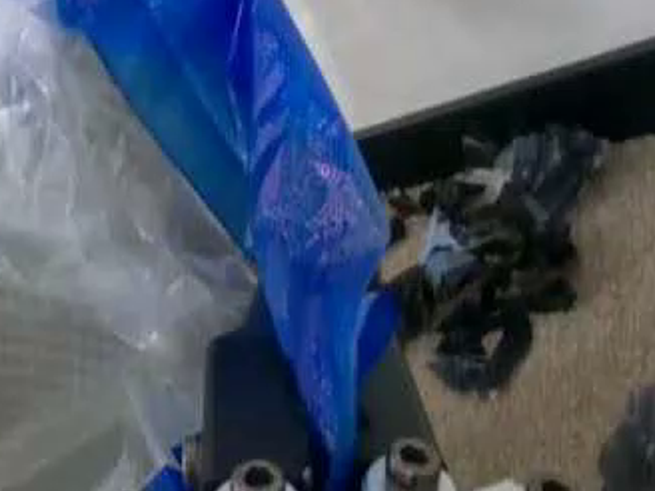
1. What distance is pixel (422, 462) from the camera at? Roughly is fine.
Its depth is about 10 centimeters.
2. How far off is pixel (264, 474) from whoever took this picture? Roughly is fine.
Pixel (264, 474) sits about 9 centimeters away.
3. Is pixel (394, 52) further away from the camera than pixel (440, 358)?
yep
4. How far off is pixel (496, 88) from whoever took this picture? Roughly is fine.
Looks like 51 centimeters.
